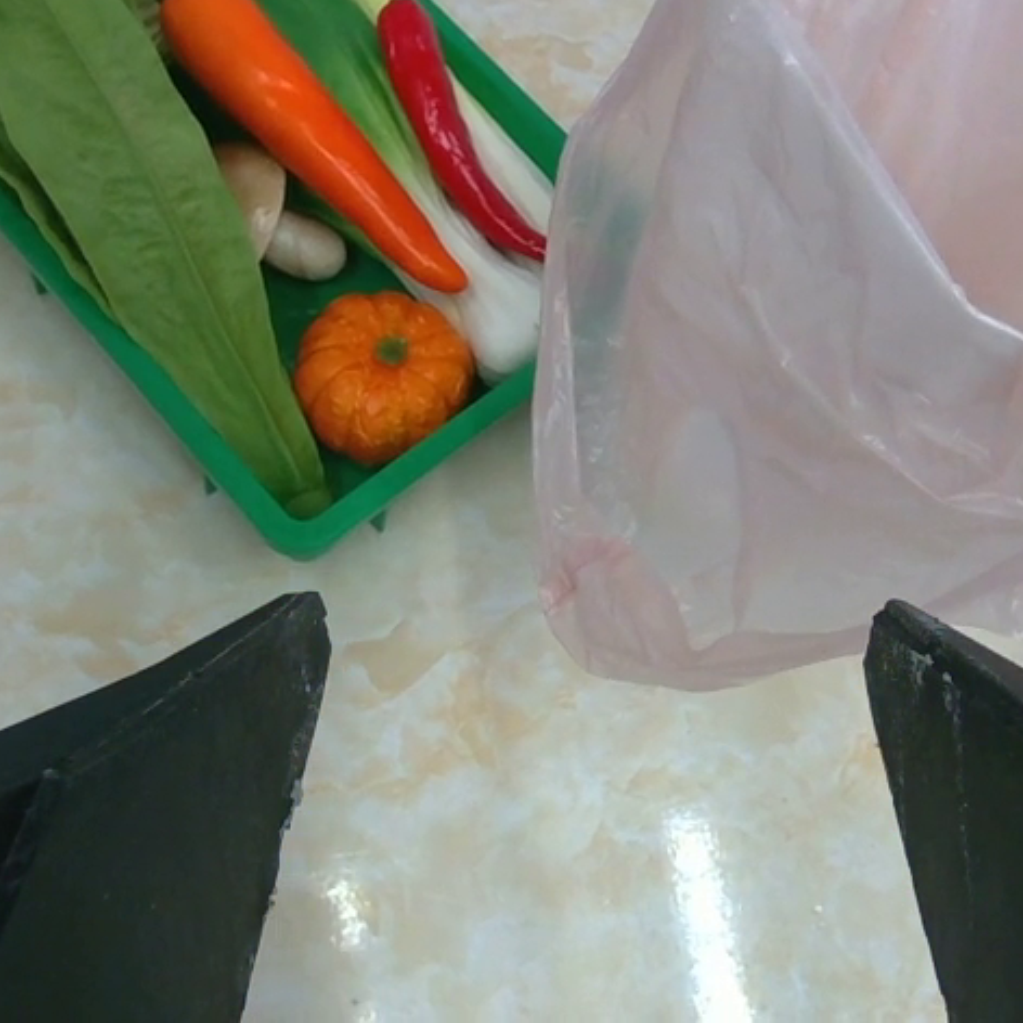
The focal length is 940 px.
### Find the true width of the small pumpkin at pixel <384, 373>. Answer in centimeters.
Maybe 7.7 centimeters.

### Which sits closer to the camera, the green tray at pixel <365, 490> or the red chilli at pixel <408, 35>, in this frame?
Looks like the green tray.

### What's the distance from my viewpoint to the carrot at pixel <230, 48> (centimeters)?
Its depth is about 39.1 centimeters.

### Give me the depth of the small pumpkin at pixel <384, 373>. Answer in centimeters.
Roughly 40.1 centimeters from the viewpoint.

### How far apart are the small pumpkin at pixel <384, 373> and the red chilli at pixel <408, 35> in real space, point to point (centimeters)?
I get 16.3 centimeters.

